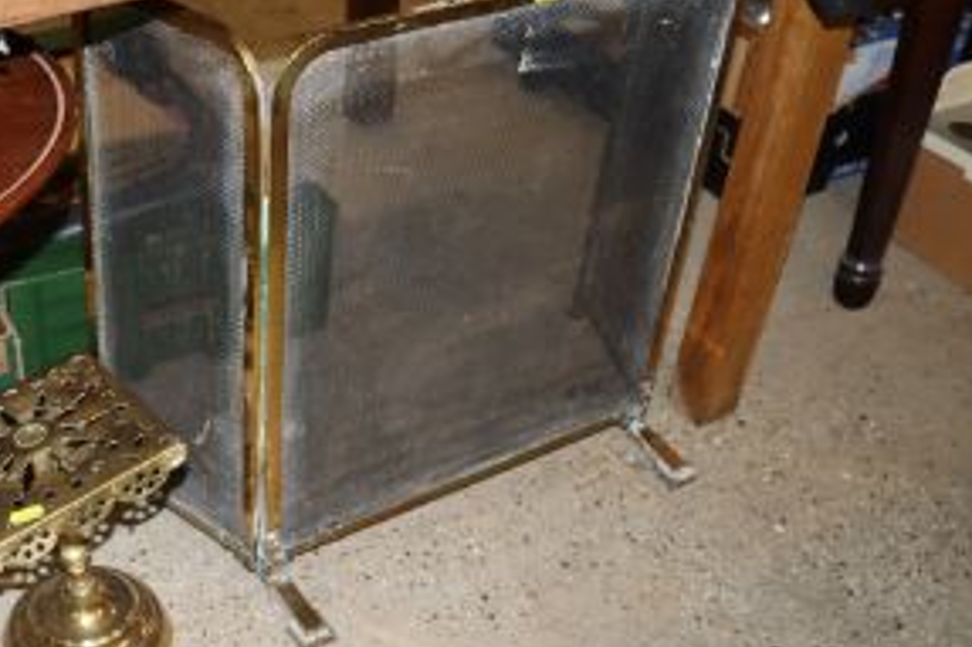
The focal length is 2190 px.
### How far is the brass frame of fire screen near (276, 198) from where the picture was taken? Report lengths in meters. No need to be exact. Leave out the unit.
1.8

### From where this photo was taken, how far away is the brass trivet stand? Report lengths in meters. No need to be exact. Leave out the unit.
1.9

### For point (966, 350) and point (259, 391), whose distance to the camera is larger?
point (966, 350)

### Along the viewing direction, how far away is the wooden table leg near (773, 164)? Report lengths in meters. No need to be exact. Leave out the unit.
2.1

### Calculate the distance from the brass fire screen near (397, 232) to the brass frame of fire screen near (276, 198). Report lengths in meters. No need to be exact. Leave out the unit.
0.2

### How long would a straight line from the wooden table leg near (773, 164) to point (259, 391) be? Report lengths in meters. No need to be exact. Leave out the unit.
0.6

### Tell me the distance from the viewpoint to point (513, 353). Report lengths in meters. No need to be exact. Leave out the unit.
2.1

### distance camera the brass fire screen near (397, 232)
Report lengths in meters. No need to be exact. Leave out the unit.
2.0

